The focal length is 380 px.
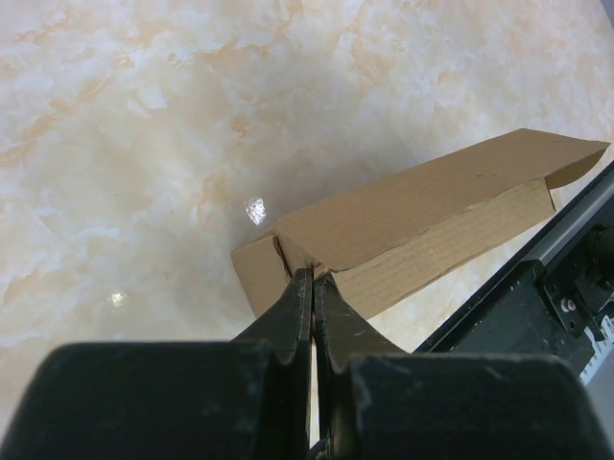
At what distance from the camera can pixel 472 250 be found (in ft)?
0.707

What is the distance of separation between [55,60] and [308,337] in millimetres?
229

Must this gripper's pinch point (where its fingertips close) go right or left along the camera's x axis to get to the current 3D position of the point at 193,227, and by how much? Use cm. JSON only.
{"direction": "left", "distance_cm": 7.4}

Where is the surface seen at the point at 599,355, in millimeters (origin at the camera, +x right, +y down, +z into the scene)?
(288, 125, 371)

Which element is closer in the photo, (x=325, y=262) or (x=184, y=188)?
(x=325, y=262)

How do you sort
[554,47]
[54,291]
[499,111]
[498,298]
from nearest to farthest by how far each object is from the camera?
1. [54,291]
2. [498,298]
3. [499,111]
4. [554,47]

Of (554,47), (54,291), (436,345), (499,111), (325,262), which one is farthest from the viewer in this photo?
(554,47)

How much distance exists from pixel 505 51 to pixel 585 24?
0.164 m

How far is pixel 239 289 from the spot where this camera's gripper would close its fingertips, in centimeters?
10.3

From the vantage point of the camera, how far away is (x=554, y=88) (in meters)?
0.407

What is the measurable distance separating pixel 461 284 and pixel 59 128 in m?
0.308

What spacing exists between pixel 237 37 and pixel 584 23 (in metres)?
0.441

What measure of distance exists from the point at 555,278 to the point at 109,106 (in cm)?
39.5

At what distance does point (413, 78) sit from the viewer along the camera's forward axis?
1.061ft

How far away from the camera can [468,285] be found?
1.049 feet

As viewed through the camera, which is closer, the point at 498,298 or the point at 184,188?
the point at 184,188

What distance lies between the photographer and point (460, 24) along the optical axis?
1.172 ft

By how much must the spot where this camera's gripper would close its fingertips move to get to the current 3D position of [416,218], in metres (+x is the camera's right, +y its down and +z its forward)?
(0.042, -0.024, 0.003)

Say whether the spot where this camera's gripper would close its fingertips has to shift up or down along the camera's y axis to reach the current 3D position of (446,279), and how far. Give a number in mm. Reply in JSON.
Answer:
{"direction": "down", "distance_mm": 21}

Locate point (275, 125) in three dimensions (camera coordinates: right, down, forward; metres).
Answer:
(-0.025, -0.074, 0.264)

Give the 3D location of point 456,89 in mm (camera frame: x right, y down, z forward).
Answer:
(133, -130, 343)

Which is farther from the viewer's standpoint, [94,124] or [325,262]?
[94,124]

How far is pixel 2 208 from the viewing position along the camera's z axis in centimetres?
19.3

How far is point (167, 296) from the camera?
0.221m

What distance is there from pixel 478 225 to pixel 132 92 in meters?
0.222

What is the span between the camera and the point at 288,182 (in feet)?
0.861

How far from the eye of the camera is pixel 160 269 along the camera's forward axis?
221 mm
